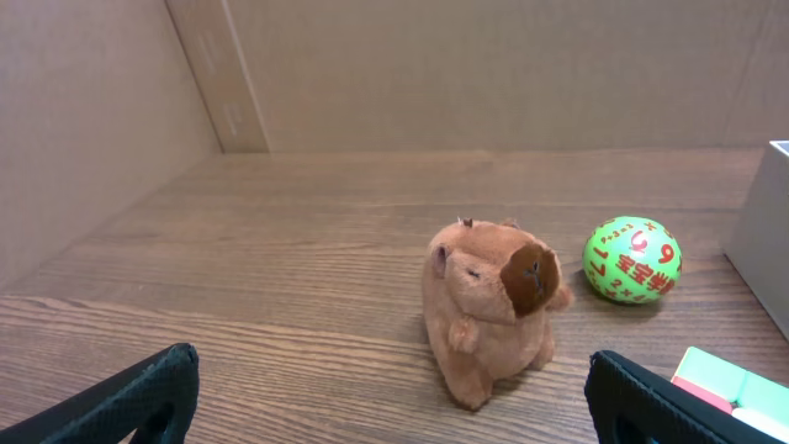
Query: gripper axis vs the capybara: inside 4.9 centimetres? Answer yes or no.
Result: no
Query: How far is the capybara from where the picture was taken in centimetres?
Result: 21.5 centimetres
